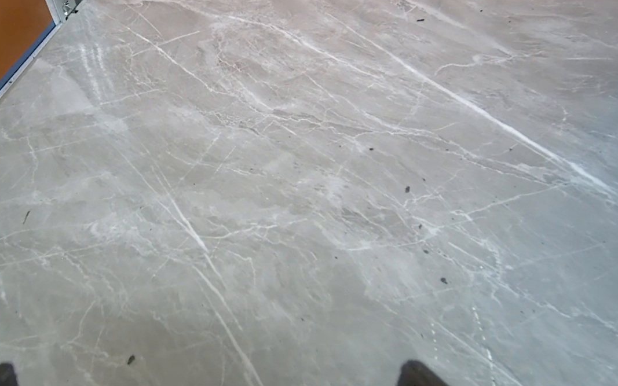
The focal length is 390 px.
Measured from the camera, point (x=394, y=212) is 23 cm away.
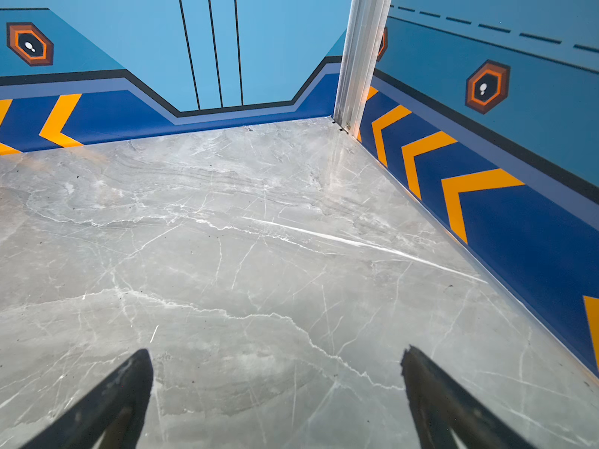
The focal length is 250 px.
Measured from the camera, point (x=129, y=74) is 34 cm away.
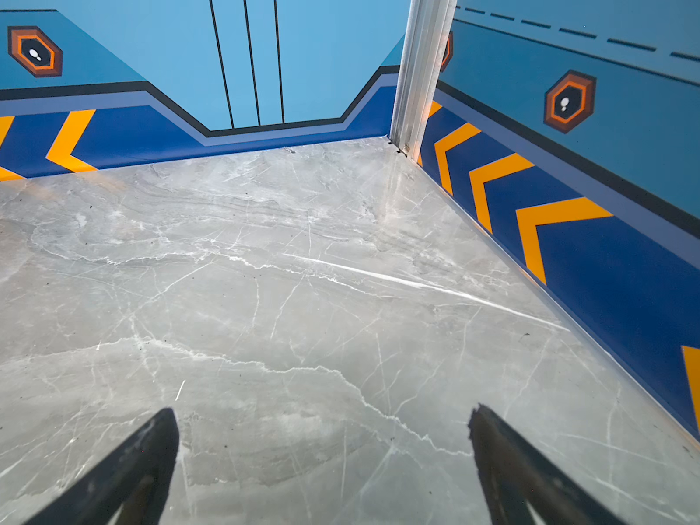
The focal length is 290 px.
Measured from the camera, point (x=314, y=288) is 24 cm away.
